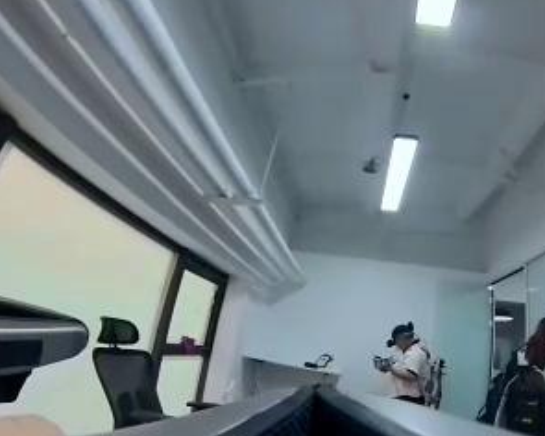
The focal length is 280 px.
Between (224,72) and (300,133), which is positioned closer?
(224,72)

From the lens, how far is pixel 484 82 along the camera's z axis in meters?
1.836

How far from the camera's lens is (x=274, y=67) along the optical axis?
2.308m

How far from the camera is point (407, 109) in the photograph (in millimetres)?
2383

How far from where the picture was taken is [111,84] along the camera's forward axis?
1053 mm

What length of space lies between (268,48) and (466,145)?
2.170m

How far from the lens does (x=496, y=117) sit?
2074 millimetres

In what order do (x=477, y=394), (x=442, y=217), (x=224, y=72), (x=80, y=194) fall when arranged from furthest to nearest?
1. (x=442, y=217)
2. (x=477, y=394)
3. (x=224, y=72)
4. (x=80, y=194)

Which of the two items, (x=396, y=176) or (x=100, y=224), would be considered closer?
(x=100, y=224)

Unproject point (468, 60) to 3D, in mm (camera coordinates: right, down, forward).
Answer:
(1471, -1302, 1747)

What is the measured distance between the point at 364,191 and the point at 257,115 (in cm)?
181.0

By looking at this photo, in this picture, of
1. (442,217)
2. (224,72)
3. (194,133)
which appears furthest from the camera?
(442,217)

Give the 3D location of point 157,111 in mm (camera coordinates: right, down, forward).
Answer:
(-511, -472, 1206)

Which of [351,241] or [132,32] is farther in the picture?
[351,241]

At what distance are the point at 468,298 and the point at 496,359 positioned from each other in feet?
3.019

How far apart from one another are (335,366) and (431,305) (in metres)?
1.554

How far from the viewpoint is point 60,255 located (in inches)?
55.63

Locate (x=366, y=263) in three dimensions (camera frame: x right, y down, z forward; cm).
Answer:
(133.4, 63.7, 377.2)

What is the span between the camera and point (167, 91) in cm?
105.5

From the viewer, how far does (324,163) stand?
3.370m

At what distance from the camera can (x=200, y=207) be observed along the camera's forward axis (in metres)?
2.167

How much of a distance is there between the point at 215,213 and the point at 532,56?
2.828 meters

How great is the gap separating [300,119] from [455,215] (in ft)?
9.221
